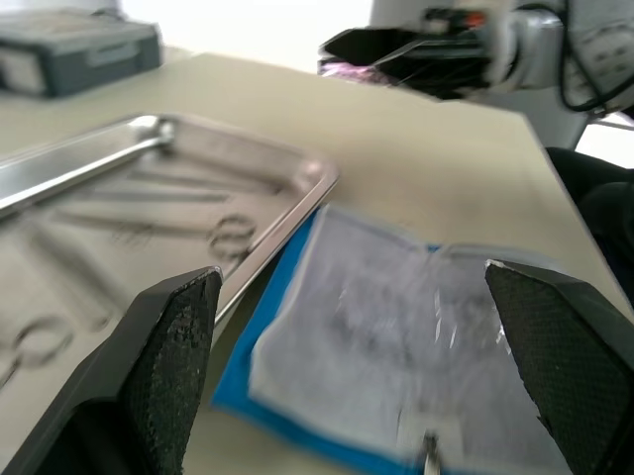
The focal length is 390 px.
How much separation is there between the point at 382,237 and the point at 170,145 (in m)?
0.22

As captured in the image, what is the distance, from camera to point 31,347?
187mm

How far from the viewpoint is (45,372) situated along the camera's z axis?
0.577ft

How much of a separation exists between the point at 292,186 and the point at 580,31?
0.24 metres

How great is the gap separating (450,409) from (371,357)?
0.04 m

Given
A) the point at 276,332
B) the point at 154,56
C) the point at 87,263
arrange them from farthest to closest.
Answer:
the point at 154,56 → the point at 87,263 → the point at 276,332

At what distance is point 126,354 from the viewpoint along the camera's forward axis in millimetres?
59

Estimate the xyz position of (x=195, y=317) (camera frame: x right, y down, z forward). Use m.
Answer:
(-0.026, 0.017, 0.082)

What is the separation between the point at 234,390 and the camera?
16.0cm

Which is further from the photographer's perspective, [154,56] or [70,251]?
[154,56]

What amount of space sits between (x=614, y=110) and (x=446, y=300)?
8.25 inches

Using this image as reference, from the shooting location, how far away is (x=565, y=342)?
6.9cm

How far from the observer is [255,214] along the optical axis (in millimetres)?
301

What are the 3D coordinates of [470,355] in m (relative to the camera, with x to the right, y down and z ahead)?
(0.078, 0.062, 0.198)

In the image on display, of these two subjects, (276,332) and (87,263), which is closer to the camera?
(276,332)

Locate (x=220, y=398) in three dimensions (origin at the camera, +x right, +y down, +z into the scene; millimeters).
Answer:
(-39, 65, 154)

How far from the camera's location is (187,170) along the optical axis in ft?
1.12

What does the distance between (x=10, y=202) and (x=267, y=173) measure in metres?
0.19

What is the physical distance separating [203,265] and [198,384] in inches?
6.70

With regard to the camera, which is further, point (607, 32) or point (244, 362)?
point (607, 32)

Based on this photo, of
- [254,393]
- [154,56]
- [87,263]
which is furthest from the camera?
[154,56]

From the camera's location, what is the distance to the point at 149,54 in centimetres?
56.7

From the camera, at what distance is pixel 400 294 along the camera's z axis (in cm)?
23.1
